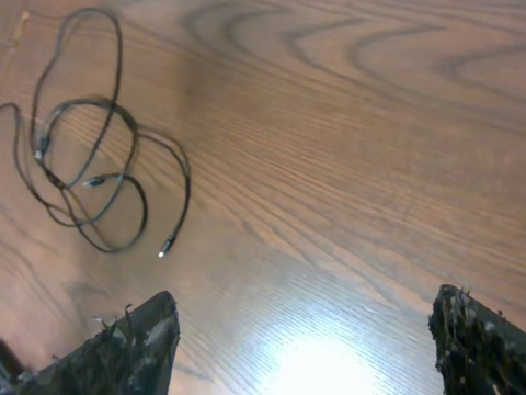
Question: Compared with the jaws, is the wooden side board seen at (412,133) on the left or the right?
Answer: Right

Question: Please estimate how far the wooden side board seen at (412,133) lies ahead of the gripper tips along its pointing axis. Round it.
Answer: 29 centimetres

